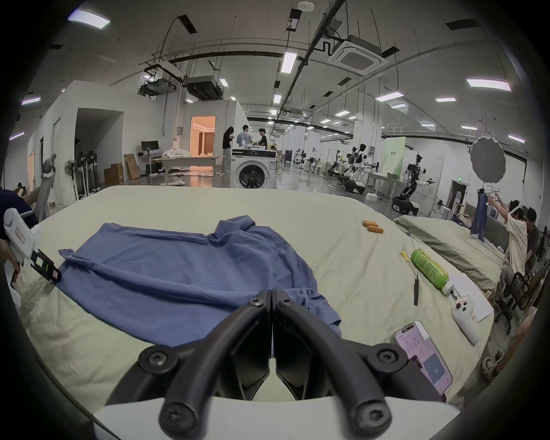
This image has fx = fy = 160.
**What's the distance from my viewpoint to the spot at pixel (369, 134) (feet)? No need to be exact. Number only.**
19

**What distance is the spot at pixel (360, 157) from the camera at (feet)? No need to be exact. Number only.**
14

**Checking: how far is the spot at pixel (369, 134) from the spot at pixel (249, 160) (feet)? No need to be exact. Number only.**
21

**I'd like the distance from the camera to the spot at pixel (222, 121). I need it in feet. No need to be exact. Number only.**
19

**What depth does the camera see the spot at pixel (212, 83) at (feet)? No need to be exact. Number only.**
14

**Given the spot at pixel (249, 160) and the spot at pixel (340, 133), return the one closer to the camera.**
spot at pixel (249, 160)

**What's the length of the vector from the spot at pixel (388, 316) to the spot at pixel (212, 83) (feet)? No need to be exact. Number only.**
23

